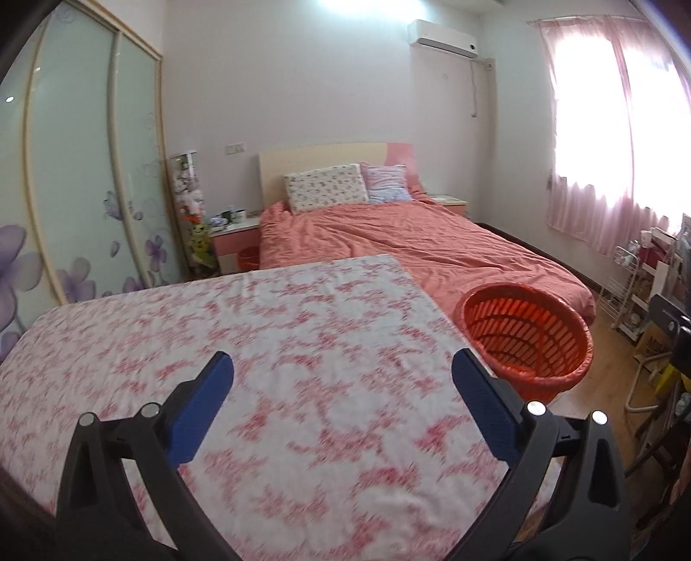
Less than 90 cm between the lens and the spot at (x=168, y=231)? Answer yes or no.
No.

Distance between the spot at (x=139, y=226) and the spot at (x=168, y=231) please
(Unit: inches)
20.0

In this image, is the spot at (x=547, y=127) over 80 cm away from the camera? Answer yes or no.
Yes.

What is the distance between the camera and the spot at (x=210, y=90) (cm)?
161.3

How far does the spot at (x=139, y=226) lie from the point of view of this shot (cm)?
136.7

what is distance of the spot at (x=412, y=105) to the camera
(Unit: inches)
84.5

